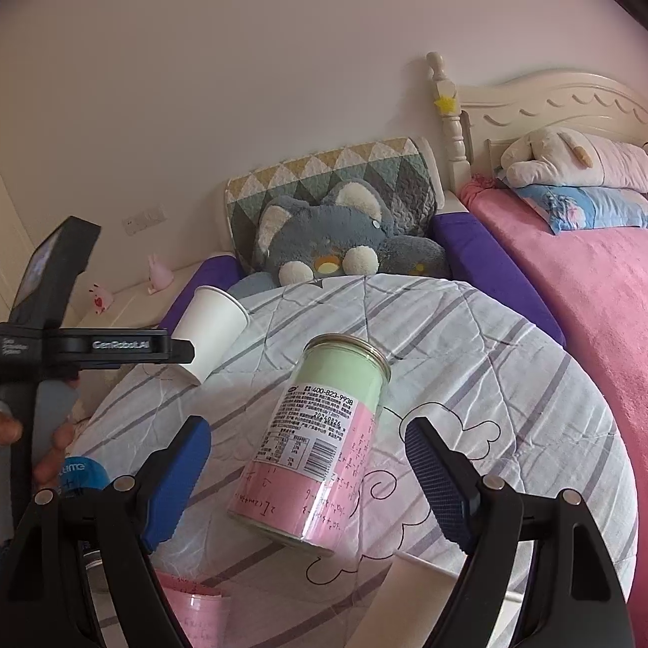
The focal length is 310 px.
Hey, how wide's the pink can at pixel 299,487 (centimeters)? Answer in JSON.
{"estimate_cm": 6.1}
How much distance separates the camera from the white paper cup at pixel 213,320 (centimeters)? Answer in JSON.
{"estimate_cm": 30.5}
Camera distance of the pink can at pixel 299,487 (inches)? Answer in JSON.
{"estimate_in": 5.5}
